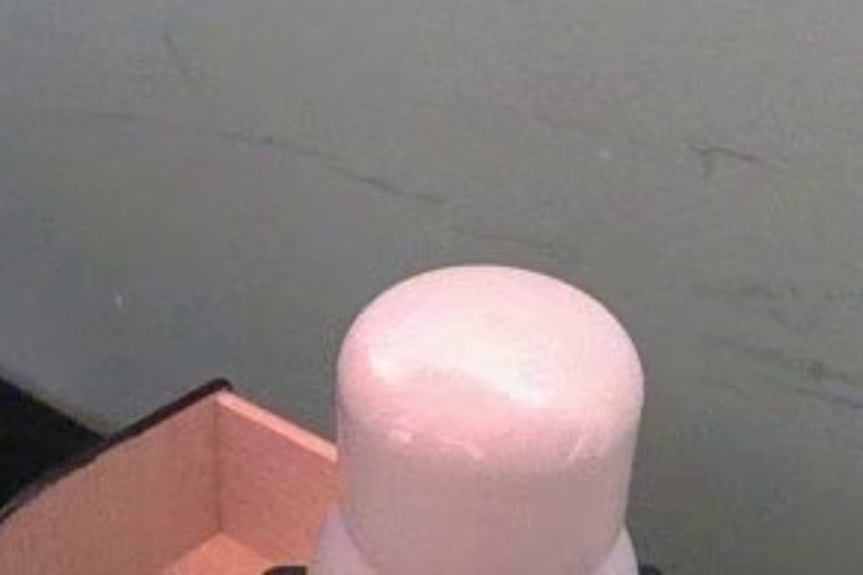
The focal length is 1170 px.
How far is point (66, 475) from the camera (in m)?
0.327
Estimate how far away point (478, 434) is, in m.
0.117
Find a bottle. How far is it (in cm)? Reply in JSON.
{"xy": [470, 570], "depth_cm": 12.4}
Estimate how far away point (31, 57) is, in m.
0.523
